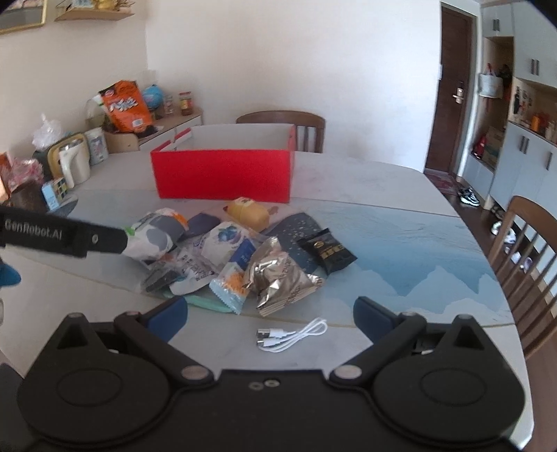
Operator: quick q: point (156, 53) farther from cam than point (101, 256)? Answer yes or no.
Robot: yes
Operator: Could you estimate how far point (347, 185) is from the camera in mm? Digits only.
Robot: 569
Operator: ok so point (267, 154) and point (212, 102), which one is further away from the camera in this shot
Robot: point (212, 102)
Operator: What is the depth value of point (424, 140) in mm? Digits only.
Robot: 1180
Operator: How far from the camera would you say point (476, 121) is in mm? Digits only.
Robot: 2003
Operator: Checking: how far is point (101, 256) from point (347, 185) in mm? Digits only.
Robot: 526
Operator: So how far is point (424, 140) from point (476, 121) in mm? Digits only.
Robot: 1831
